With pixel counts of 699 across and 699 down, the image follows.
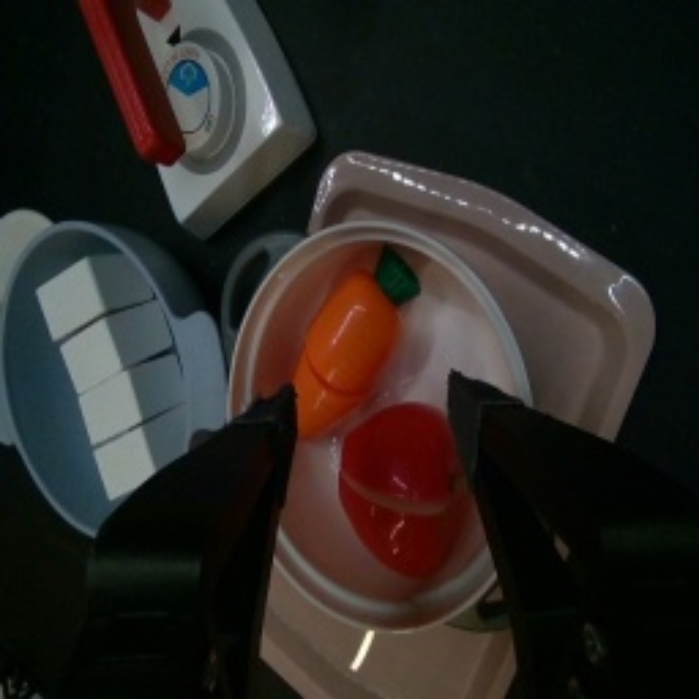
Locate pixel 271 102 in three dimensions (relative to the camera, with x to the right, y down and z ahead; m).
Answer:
(-0.036, -0.083, 0.193)

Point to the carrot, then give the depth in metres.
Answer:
[353, 345], 0.186 metres

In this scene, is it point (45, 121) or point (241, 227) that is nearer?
point (241, 227)

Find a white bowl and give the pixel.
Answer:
(479, 323)

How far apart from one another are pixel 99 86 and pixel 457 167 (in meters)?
0.223

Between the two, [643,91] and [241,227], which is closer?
[643,91]

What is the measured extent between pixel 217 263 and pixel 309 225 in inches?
2.70

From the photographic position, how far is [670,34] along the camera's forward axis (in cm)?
16.7

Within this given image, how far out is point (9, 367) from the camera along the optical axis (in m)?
0.235

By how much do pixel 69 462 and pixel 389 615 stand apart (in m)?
0.195

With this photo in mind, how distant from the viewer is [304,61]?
21.6cm

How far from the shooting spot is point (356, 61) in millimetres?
208

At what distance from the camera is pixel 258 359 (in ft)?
0.608

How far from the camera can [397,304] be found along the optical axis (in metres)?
0.193

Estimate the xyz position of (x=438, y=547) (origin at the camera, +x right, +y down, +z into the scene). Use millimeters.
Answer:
(34, 59, 168)

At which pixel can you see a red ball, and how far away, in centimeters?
(405,473), 16.7 centimeters

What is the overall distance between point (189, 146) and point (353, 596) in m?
0.168

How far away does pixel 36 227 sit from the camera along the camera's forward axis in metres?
0.292

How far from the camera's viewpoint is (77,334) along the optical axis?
0.715 feet

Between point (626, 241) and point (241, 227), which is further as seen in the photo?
point (241, 227)
